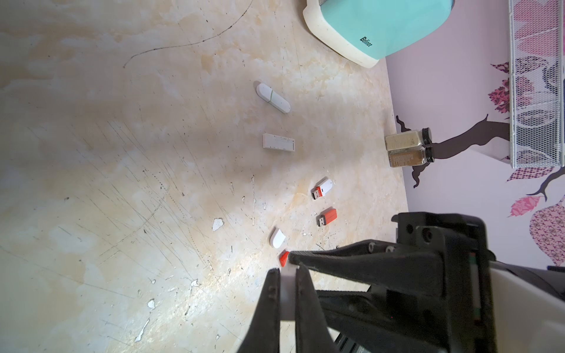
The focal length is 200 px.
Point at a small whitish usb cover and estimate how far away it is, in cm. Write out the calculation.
Position in the image: (265, 92)
Opposite edges: (257, 85), (289, 111)
Span in the image = √((289 - 257)² + (111 - 85)²) = 41 px
Real span ≈ 5.9 cm
Distance = focal length · real span / span in the image = 200 · 5.9 / 41 = 28.8 cm
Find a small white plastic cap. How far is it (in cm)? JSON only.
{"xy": [277, 238], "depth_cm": 26.2}
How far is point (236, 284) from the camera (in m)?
0.22
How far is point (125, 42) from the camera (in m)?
0.17
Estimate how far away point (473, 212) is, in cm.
63.7
